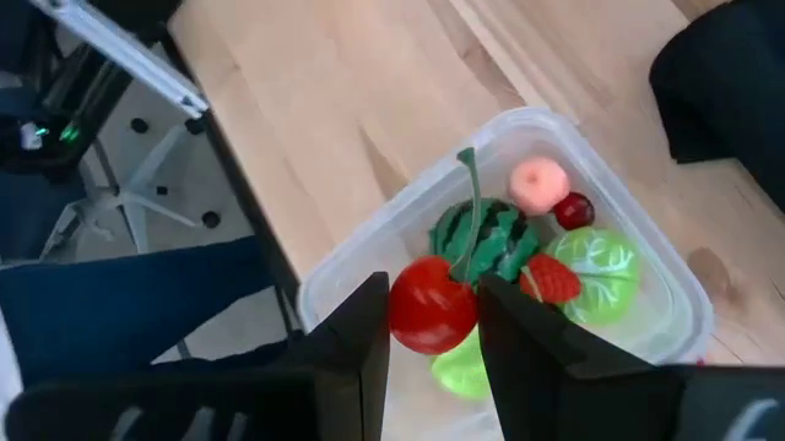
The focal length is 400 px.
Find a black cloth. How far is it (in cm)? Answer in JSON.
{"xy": [718, 67], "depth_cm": 17.8}
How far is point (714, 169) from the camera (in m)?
0.204
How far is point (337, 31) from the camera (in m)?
0.310
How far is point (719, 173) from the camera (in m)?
0.203
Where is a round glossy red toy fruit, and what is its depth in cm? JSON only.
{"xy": [573, 210], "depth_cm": 21.7}
